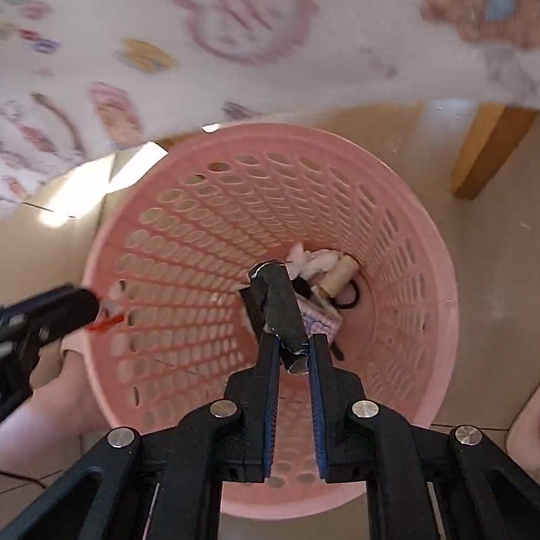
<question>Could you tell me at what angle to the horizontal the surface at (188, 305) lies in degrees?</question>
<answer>82</answer>
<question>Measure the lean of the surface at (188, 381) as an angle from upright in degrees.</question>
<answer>7</answer>
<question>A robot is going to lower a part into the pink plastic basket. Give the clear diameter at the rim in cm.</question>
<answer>21.9</answer>
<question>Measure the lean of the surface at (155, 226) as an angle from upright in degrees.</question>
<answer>6</answer>
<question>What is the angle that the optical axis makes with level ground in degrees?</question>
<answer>71</answer>
